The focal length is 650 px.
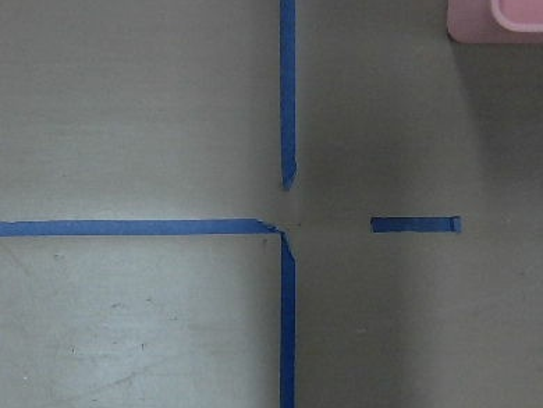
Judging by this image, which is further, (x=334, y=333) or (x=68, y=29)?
(x=334, y=333)

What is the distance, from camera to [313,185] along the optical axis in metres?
0.437

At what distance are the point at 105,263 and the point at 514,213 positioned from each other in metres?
0.280

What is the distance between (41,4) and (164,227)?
0.166 metres

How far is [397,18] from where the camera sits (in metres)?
0.428

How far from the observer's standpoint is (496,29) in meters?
0.351

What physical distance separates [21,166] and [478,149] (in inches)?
12.05

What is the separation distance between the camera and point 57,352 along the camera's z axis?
1.453 feet

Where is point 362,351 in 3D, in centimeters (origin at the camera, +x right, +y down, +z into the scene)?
(6.3, 10.3, 45.0)

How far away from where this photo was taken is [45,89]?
0.424 metres

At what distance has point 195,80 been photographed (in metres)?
0.427

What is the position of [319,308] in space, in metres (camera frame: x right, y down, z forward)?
(0.033, 0.072, 0.446)

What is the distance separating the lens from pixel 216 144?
1.417ft

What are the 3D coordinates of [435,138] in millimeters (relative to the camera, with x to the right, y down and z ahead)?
(108, -43, 437)

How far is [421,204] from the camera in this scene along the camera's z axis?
44.1 cm

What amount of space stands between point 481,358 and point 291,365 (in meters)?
0.131

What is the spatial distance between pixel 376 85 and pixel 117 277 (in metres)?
0.217

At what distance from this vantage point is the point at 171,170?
43.3cm

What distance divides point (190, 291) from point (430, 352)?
173mm
